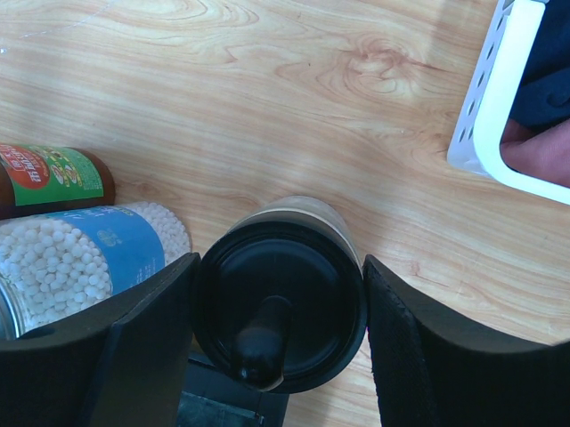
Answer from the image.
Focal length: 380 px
Input: How far away from the viewer does the silver-lidded jar seen at (36, 258) sit? In inches, please.
Output: 5.1 inches
Input: What's the camera depth reading for the brown bottle seen at (19, 178)? In inches, please.
Output: 6.7 inches
Input: Which one is closer up, pixel (101, 202) or pixel (21, 251)?
Output: pixel (21, 251)
